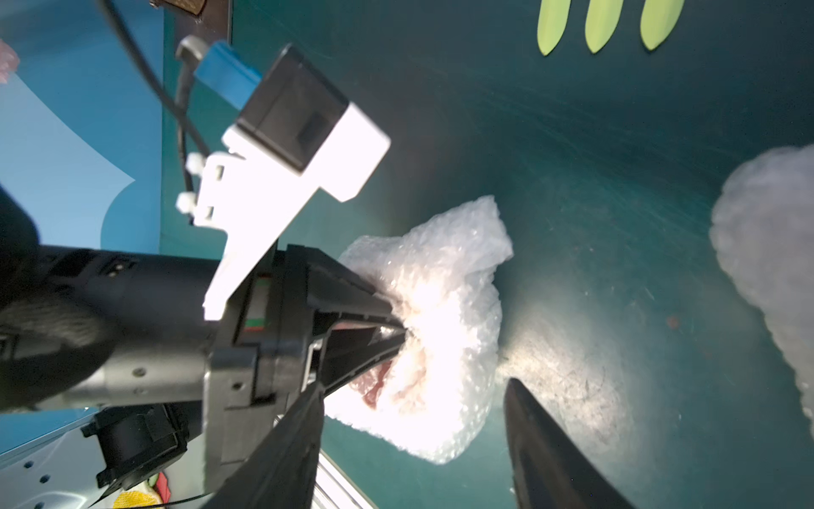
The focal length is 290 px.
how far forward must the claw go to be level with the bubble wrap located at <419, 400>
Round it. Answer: ~3 cm
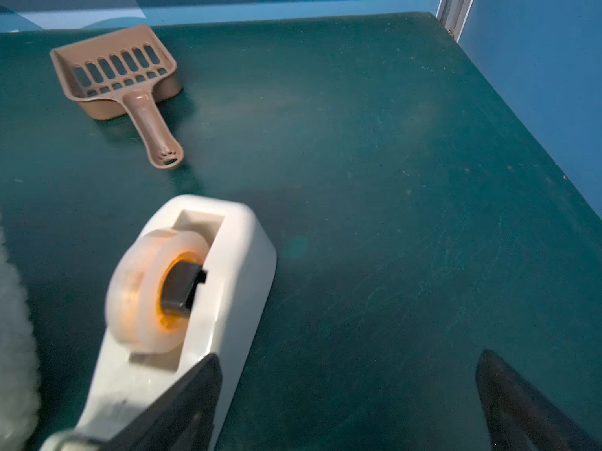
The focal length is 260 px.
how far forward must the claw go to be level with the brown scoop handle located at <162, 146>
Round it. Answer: ~15 cm
